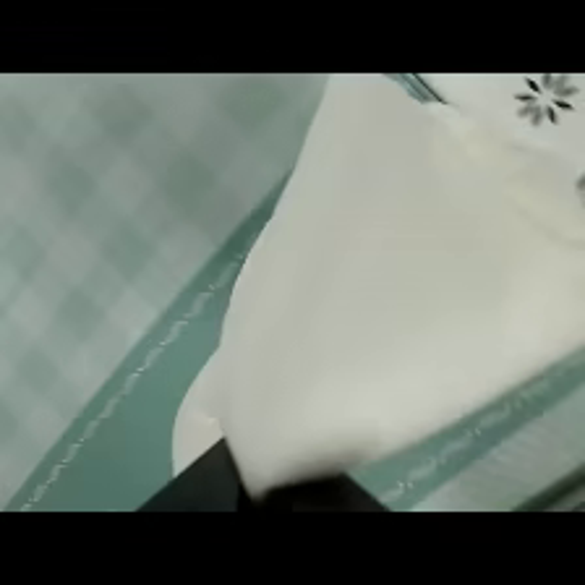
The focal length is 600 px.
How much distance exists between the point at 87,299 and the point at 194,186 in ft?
0.492

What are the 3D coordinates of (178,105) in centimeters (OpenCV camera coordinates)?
(-6.1, -17.8, 48.5)

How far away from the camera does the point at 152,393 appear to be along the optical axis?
1.804 ft

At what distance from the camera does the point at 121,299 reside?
53.8cm

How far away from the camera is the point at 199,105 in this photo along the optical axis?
1.571 feet

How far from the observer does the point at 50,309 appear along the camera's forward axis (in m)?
0.567

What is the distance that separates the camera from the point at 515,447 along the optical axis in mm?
462

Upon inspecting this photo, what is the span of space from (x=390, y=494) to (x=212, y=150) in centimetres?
32.0

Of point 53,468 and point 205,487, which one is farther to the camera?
point 53,468

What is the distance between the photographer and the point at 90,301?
1.803 ft

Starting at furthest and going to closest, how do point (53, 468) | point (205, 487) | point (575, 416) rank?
1. point (53, 468)
2. point (575, 416)
3. point (205, 487)

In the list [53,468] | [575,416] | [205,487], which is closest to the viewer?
[205,487]

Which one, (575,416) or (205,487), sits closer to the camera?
(205,487)

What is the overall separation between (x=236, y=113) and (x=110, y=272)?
178 mm

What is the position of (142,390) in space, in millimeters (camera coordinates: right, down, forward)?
(-103, 60, 553)

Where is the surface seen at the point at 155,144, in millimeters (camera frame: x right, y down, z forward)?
(-82, -150, 497)

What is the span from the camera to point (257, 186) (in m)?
0.472

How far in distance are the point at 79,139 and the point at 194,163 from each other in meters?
0.112

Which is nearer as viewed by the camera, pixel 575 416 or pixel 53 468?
pixel 575 416

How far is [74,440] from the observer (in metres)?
0.593

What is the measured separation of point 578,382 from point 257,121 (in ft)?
1.011

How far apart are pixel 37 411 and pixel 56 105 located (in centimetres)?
29.2

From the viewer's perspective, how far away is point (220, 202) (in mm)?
485
